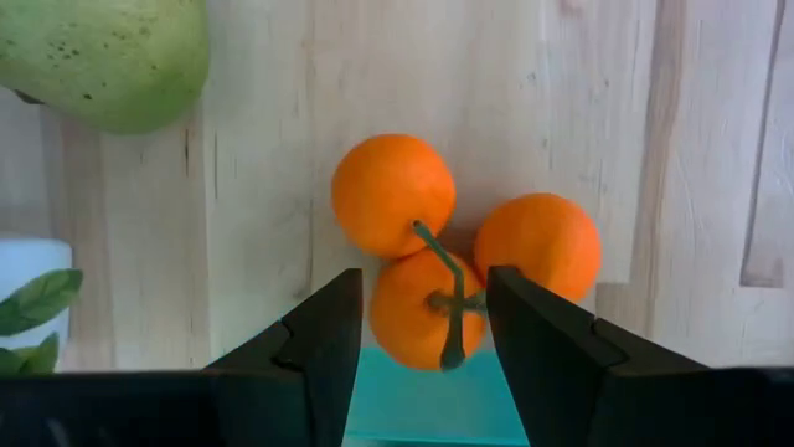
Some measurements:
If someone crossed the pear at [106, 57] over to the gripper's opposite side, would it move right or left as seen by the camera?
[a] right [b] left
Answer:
[a]
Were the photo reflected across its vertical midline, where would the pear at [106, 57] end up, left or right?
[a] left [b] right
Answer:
[b]
